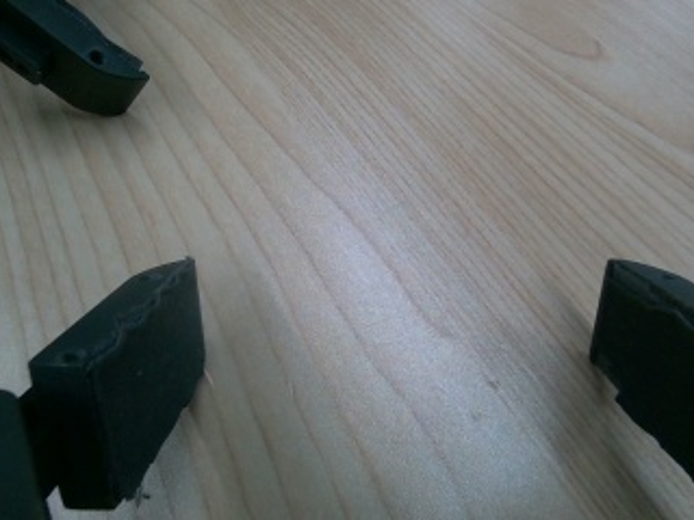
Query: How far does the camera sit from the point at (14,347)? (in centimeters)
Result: It's roughly 10.2 cm from the lens.
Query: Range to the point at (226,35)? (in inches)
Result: About 5.9 in from the camera.
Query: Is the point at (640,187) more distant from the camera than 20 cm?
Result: no
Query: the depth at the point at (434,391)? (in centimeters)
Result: Roughly 9.6 cm from the viewpoint.
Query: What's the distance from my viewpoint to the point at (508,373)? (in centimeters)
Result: Approximately 9.7 cm.
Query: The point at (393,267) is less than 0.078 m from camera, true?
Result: no
